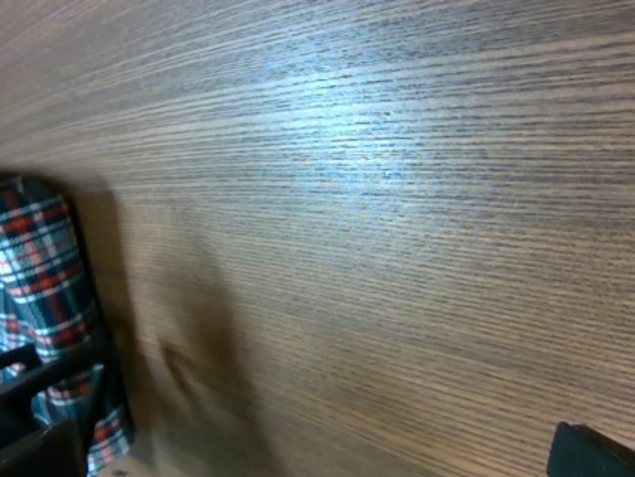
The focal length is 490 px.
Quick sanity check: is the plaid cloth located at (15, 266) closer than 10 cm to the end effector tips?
nope

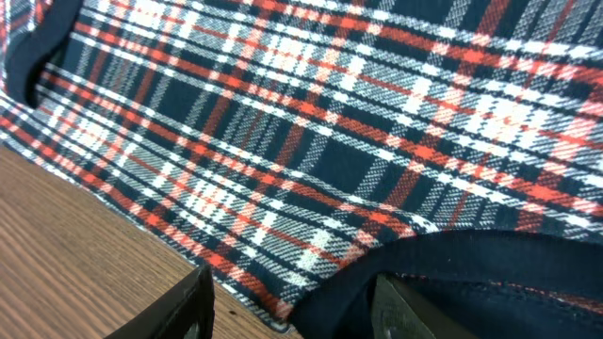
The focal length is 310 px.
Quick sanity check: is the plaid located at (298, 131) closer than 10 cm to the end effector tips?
yep

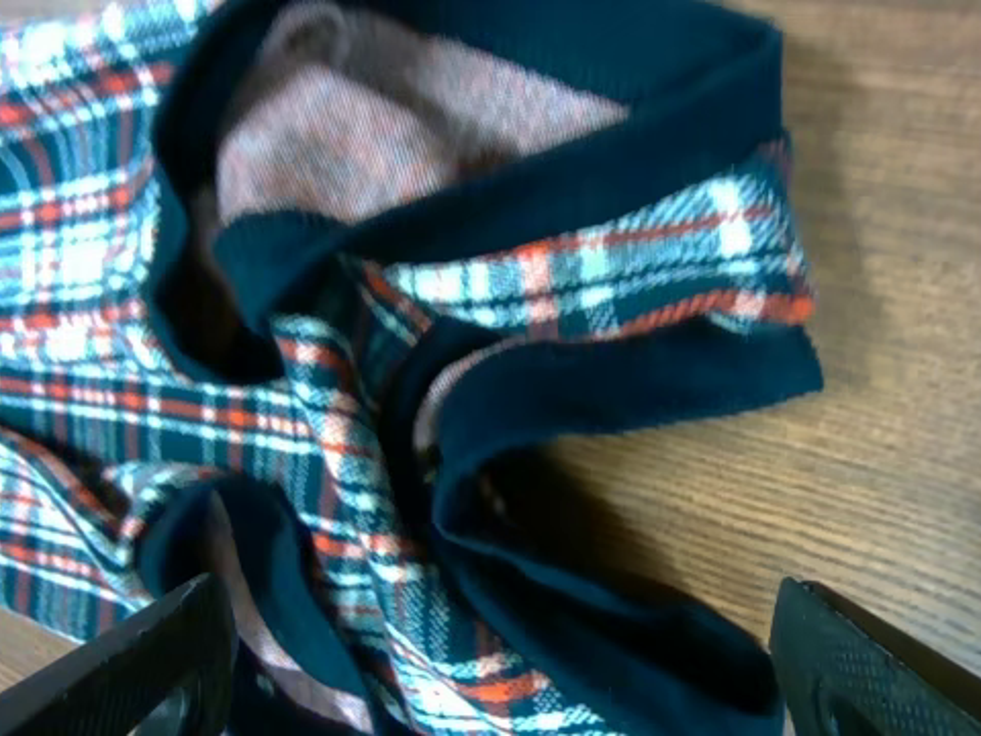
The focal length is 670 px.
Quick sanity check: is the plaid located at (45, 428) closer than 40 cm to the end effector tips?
yep

